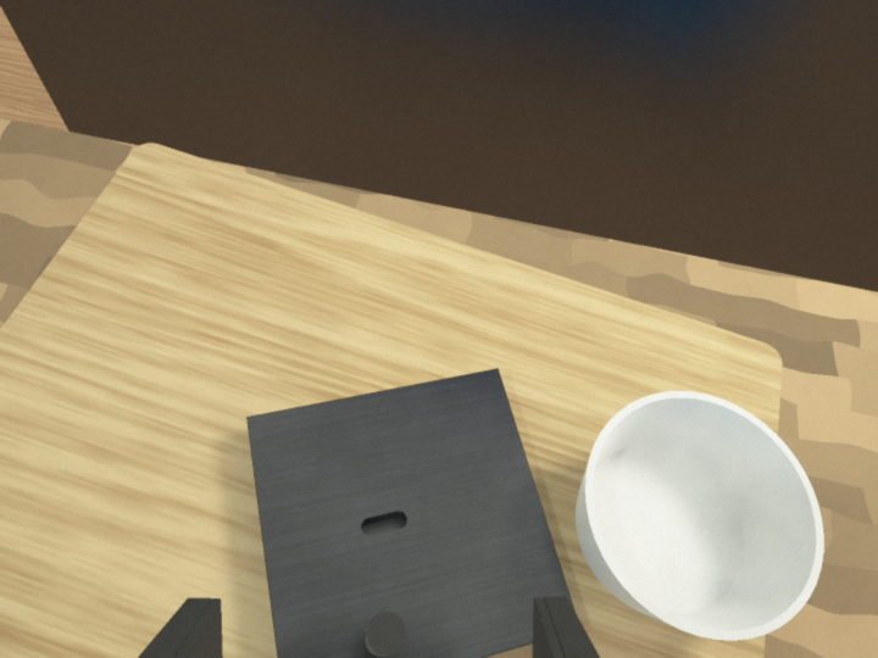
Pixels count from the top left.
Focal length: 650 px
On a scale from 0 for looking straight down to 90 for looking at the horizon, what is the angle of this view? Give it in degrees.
28 degrees.
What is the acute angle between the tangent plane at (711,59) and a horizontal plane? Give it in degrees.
90 degrees.
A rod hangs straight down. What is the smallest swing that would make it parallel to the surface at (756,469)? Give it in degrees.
12 degrees.
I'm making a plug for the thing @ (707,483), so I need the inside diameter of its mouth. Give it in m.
0.094 metres.
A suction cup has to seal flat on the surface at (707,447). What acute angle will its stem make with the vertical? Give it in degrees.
78 degrees.
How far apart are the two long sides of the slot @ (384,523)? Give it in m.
0.008 metres.
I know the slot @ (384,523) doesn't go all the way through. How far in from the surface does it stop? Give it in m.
0.015 metres.
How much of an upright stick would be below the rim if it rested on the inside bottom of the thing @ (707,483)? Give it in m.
0.040 metres.
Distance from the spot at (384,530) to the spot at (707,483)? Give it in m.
0.157 metres.
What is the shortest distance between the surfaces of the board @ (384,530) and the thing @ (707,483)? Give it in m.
0.013 metres.
